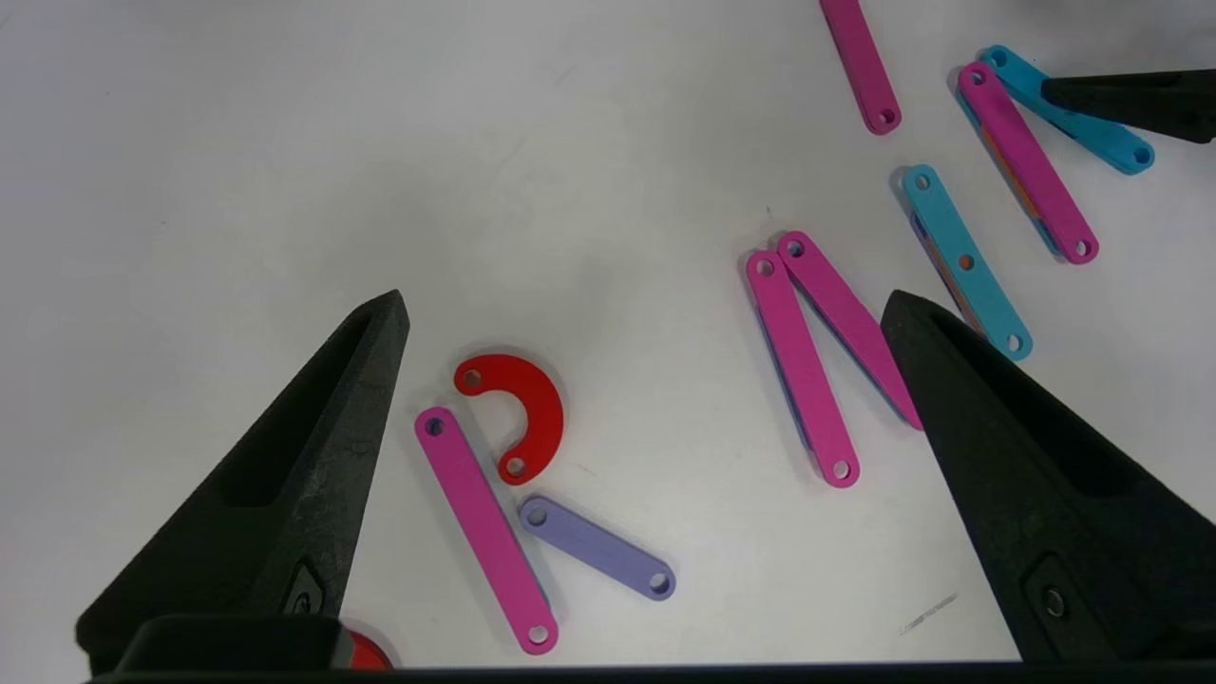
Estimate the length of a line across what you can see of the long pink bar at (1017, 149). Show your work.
Physical size ≈ 12.9 cm
Edge pixels: (965, 66), (1087, 261)
Size in pixels = √((1087 − 965)² + (261 − 66)²) = 230 px
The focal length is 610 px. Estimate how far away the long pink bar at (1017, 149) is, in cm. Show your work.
Distance = focal length × physical size / size in pixels = 610 × 12.9 / 230 = 34.2 cm
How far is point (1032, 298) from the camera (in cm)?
34.3
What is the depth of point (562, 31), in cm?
33.9
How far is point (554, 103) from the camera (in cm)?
33.4
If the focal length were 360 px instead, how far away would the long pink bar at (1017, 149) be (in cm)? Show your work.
Distance = focal length × physical size / size in pixels = 360 × 12.9 / 230 = 20.2 cm
